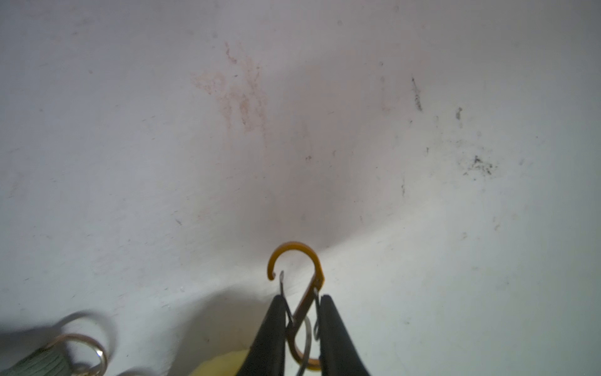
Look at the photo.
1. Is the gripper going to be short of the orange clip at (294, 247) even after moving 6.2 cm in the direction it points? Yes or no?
no
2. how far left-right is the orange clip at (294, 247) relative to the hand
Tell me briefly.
Taken left-right from the claw, the orange clip at (294, 247) is located 0.5 cm left.
